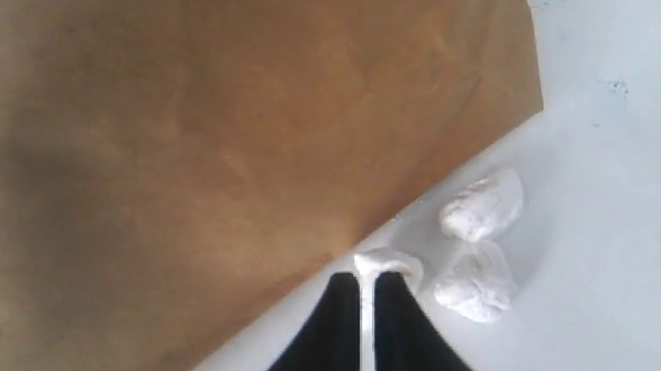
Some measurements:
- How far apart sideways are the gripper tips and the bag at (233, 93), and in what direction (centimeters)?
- 2.4 centimeters left
